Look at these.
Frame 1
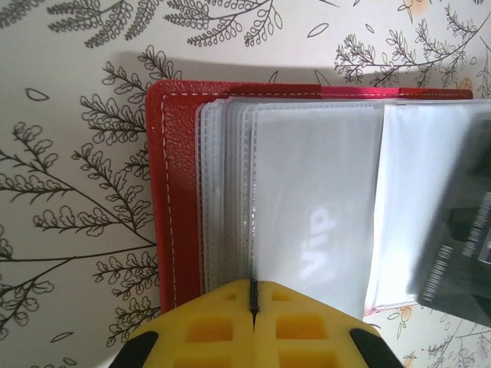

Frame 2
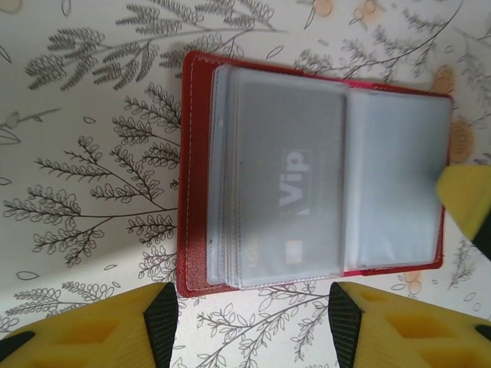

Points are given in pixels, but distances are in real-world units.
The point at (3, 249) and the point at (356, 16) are 7.6 inches apart.
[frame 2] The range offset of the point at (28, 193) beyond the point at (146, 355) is 1.8 inches.
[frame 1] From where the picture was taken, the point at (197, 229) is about 3.4 inches away.
